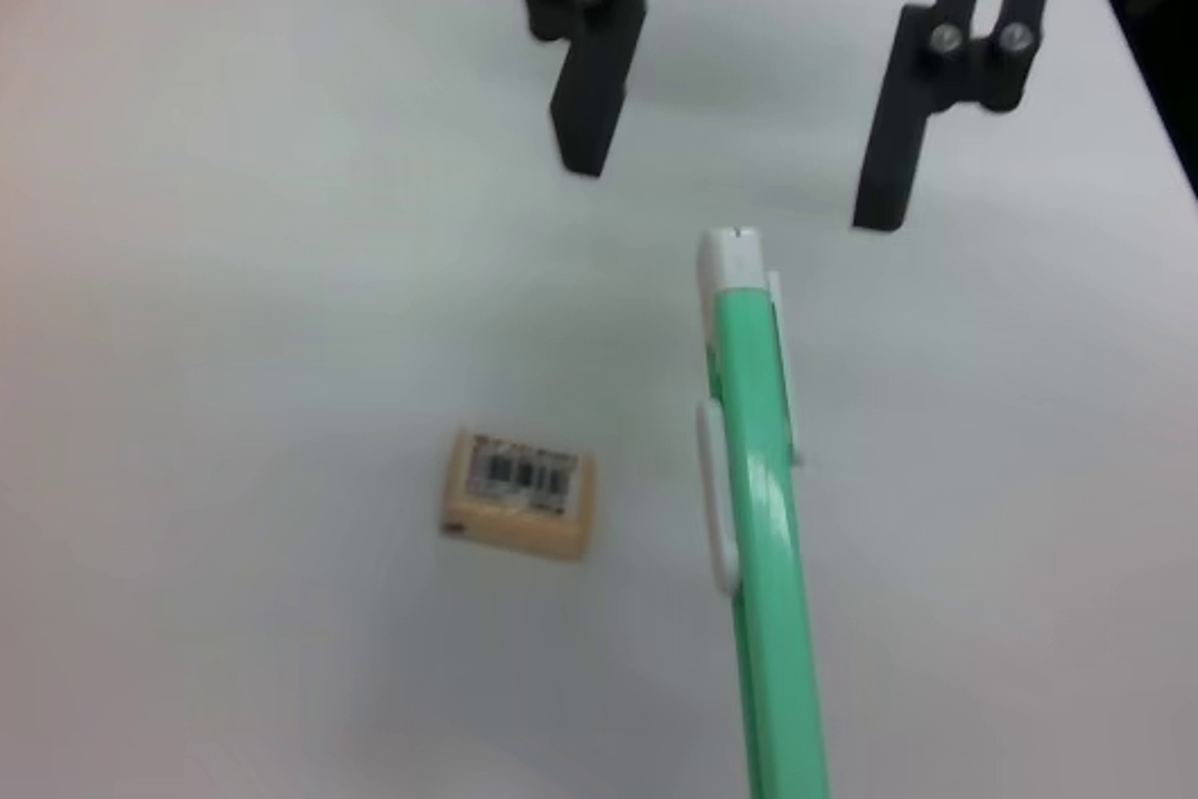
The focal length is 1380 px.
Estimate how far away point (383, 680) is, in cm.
28.5
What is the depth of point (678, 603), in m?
0.308
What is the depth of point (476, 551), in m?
0.308
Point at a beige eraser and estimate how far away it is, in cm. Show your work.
Location: (522, 499)
Edge pixels: (448, 481), (592, 511)
Size in pixels = √((592 − 448)² + (511 − 481)²) = 147 px
Real size ≈ 3.3 cm
Depth = focal length × real size ÷ size in pixels = 1380 × 3.3 ÷ 147 = 31.0 cm
